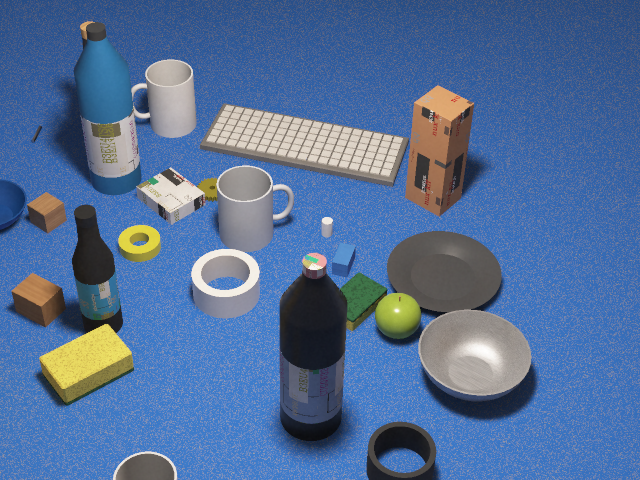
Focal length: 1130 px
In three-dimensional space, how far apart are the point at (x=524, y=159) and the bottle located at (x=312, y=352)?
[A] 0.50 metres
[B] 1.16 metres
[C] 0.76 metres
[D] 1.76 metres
C
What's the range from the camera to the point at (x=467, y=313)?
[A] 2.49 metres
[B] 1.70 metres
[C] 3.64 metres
B
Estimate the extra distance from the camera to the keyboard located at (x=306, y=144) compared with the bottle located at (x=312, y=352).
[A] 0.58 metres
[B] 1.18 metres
A
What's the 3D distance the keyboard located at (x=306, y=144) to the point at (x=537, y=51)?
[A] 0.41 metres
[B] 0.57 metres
B
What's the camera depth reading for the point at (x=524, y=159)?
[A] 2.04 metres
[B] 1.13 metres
A
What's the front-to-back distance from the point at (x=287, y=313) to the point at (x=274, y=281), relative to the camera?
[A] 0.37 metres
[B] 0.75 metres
A
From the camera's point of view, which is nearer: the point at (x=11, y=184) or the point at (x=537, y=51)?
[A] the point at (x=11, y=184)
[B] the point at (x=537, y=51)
A
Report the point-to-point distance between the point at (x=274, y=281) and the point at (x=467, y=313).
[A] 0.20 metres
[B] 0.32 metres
B
